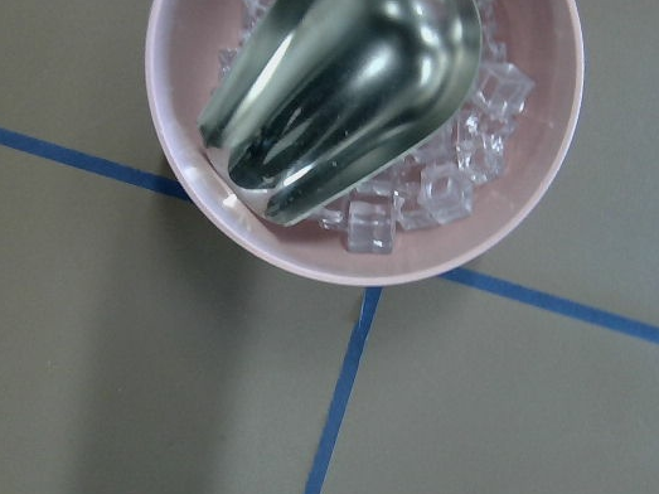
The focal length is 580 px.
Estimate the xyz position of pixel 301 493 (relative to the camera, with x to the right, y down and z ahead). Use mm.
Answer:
(-17, 153, 368)

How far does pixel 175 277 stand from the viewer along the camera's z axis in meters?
0.36

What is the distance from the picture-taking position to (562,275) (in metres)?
0.37

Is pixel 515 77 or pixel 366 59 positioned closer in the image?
pixel 366 59

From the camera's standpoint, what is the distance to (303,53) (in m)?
0.27

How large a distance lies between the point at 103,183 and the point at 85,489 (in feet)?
0.62

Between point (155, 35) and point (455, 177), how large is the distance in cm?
16.7

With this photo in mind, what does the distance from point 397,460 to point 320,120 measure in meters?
0.22

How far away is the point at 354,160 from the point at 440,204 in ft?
0.19

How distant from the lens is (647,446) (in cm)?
37.7

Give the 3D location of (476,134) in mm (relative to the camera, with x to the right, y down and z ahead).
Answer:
(80, -61, 315)

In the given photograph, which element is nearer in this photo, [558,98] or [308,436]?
[558,98]

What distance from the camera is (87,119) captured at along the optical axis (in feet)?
1.16

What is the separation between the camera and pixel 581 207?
0.37 meters

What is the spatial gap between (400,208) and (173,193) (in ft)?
0.46

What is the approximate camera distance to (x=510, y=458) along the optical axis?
37.3 cm

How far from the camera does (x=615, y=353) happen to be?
14.72 inches

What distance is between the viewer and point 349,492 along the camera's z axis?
37.0 cm

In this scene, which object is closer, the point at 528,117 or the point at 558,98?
the point at 558,98

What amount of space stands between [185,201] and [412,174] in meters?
0.14

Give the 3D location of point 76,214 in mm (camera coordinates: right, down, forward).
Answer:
(-155, -20, 354)

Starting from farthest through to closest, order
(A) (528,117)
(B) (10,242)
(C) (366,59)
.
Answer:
(B) (10,242)
(A) (528,117)
(C) (366,59)

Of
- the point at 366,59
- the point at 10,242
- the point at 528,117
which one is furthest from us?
the point at 10,242
